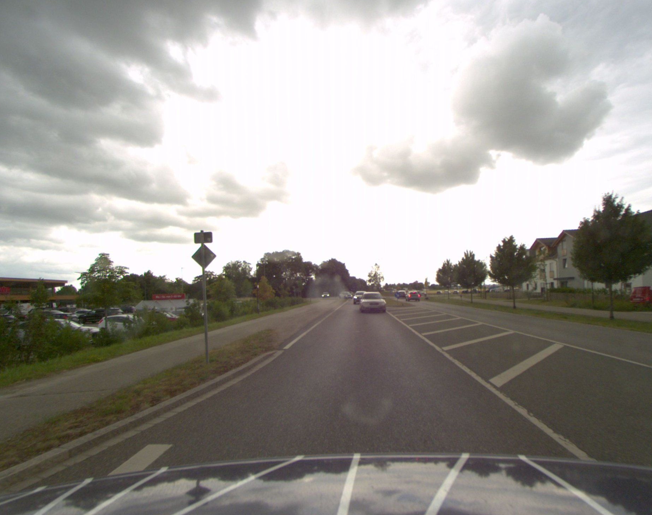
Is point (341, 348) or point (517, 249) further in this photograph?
point (517, 249)

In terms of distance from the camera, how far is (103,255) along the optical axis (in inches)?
683

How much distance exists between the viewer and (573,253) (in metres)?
17.2

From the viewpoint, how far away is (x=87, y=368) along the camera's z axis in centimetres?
886

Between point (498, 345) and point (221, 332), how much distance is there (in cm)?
1237

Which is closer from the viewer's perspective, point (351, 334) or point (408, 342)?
point (408, 342)

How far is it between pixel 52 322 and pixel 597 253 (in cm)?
2646

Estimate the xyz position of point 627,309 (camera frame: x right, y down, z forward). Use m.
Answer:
(22.36, 3.78, 21.36)

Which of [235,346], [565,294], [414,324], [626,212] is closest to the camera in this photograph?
[235,346]

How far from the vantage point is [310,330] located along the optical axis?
13.0m

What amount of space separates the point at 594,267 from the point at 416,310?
1149cm

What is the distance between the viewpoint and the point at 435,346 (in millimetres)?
8712

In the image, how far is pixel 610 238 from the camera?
15.6 meters

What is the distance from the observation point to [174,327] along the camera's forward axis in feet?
62.6

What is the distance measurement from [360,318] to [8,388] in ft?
46.6

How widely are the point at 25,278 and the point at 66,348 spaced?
83.4 metres

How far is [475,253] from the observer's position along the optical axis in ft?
133

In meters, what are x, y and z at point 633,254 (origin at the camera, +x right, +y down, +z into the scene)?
(15.83, -0.16, 15.08)

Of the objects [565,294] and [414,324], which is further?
[565,294]

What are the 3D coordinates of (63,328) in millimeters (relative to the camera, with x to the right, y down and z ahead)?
(-10506, 2971, 13902)

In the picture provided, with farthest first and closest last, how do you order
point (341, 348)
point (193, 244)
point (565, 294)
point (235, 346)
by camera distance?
point (565, 294) > point (235, 346) > point (341, 348) > point (193, 244)

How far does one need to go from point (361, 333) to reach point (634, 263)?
597 inches

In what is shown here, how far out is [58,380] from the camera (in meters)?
7.78
